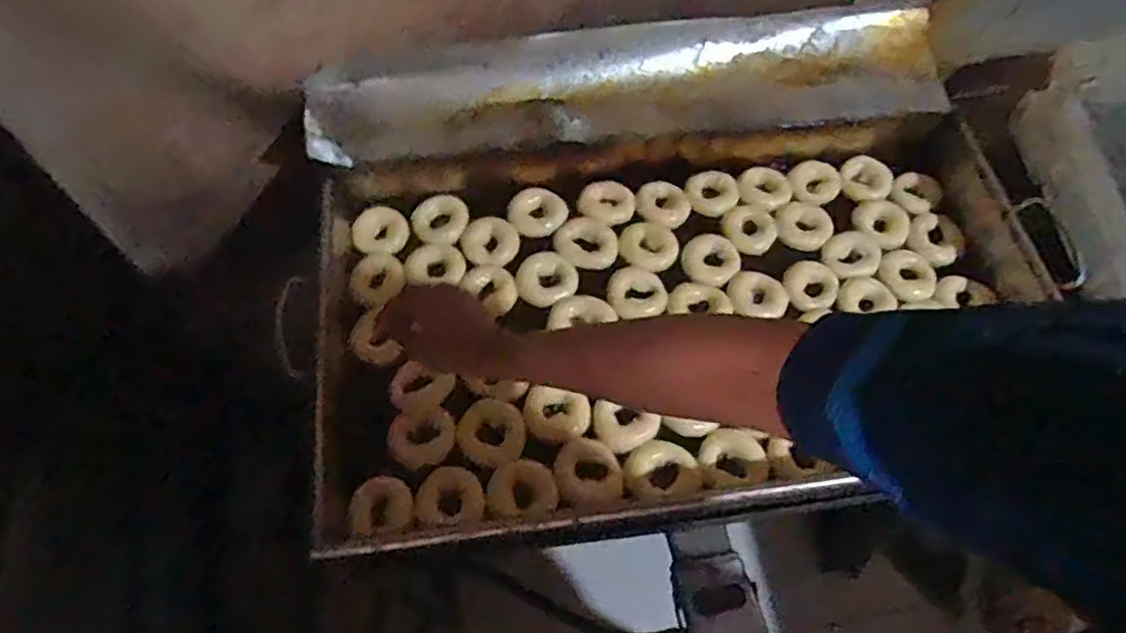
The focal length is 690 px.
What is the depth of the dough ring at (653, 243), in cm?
92.7
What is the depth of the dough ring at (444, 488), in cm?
78.2
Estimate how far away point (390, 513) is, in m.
0.759
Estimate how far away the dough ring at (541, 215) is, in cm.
94.5
